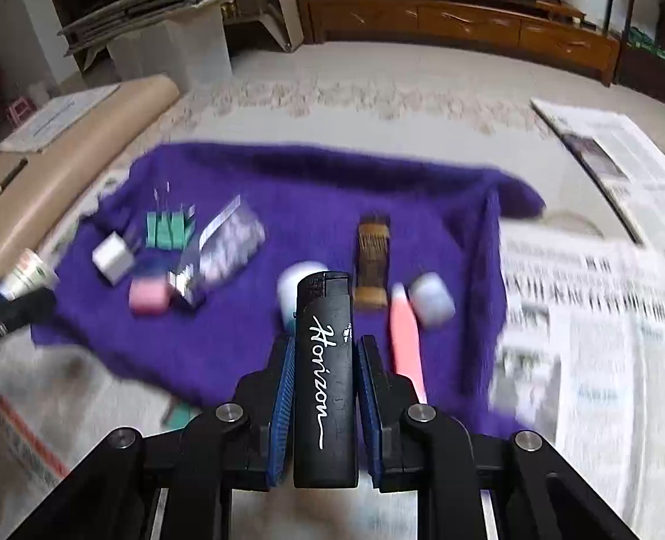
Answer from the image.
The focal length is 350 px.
Point (564, 62) — depth? [centimetres]
136.9
Report the depth value at point (403, 85). [centimetres]
42.7
At what distance from the camera does point (431, 115) appear? [centimetres]
37.4
